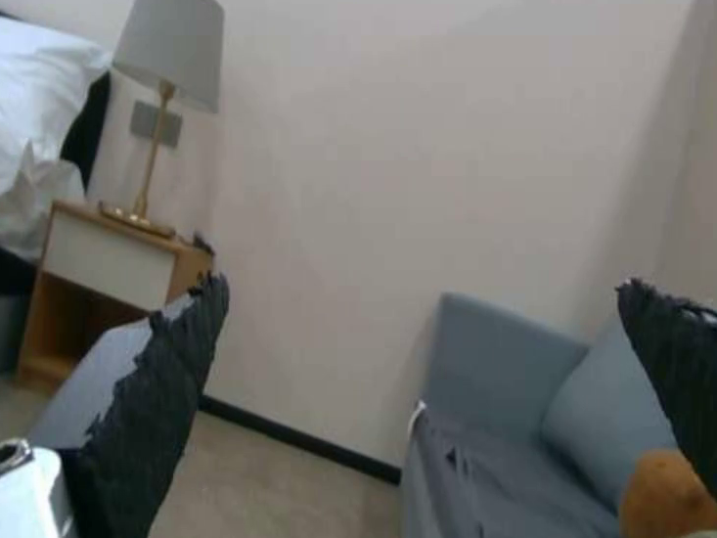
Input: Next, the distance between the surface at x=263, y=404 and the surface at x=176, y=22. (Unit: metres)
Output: 1.00
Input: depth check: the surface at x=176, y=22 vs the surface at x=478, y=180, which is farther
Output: surface at x=478, y=180
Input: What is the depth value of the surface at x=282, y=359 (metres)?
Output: 1.78
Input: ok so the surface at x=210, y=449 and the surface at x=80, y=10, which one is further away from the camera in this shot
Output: surface at x=80, y=10
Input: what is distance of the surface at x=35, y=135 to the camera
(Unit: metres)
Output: 1.50
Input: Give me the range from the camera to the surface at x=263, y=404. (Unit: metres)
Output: 1.77
